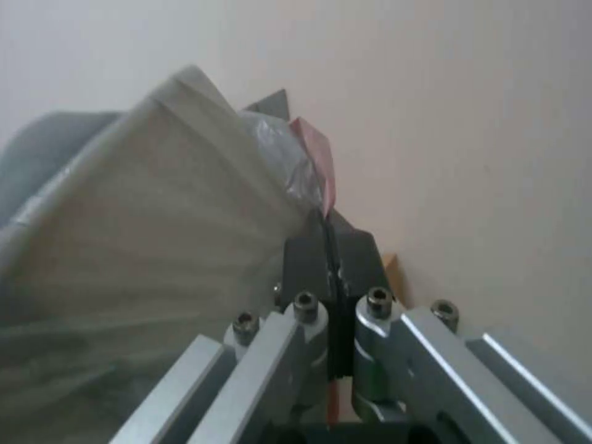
Question: Is it more than 30 inches from the camera to the spot at pixel (478,97)? Return a boolean.
Answer: False

Question: If you measured from the camera, how much farther would the spot at pixel (385,41) be than the spot at pixel (521,26)? Use a full sentence.
Answer: Seen from the camera, the spot at pixel (385,41) lies further off than the spot at pixel (521,26) by about 4.0 inches.

Question: Depth reading at the spot at pixel (228,29)? Tell me briefly.
Answer: The spot at pixel (228,29) sits 29.9 inches from the camera.

Question: What distance is the spot at pixel (348,172) from the camera at? Use a full sentence.
Answer: From the viewpoint of this photo, the spot at pixel (348,172) is 26.6 inches away.

Question: i need the depth for the spot at pixel (417,28)
Use a full sentence.
Answer: The picture puts the spot at pixel (417,28) at a depth of 22.4 inches.

Question: Checking: how far is the spot at pixel (228,29) from the spot at pixel (417,28)? Use a full sentence.
Answer: The real-world distance between the spot at pixel (228,29) and the spot at pixel (417,28) is approximately 18.0 inches.

Question: How far is the spot at pixel (461,171) from where the picture was taken? Use a full sentence.
Answer: The spot at pixel (461,171) is at a depth of 22.6 inches.

Question: what is distance between the spot at pixel (521,26) and the spot at pixel (461,171)
Use a full sentence.
Answer: Measured in 3D, the distance from the spot at pixel (521,26) to the spot at pixel (461,171) is 7.8 inches.

